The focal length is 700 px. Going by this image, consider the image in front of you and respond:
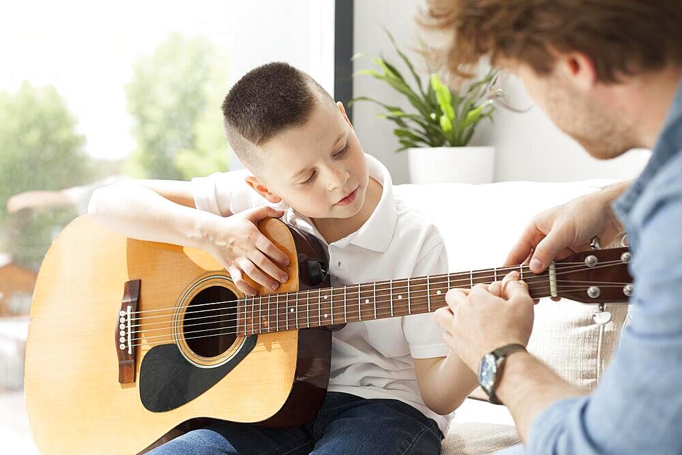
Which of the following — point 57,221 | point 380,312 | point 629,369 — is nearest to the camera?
point 629,369

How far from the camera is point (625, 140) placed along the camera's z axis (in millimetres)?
763

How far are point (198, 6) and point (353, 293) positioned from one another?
68.1 inches

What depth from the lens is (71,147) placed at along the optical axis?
2293mm

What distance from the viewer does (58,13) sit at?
88.4 inches

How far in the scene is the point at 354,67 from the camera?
3.08 meters

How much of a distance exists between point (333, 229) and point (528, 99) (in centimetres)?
134

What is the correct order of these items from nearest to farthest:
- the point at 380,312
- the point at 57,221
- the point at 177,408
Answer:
the point at 380,312 < the point at 177,408 < the point at 57,221

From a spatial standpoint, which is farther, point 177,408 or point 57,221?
point 57,221

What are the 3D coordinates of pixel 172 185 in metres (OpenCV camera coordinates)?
(-0.43, -0.11, 1.76)

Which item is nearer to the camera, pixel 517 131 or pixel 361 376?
pixel 361 376

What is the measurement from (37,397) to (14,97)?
1.01m

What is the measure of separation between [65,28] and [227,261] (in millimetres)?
1239

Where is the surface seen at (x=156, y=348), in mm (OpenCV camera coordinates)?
(-414, 272, 1563)

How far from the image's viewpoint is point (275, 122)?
4.57 feet

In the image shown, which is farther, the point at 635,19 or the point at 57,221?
the point at 57,221

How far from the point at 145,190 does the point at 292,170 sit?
495mm

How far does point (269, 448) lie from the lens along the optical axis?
4.52 ft

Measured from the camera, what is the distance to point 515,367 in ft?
2.80

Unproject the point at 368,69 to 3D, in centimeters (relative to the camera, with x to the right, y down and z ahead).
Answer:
(12, -71, 312)

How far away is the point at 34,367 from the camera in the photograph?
174 cm

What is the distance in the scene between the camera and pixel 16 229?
2217 mm

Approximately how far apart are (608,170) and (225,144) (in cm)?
141
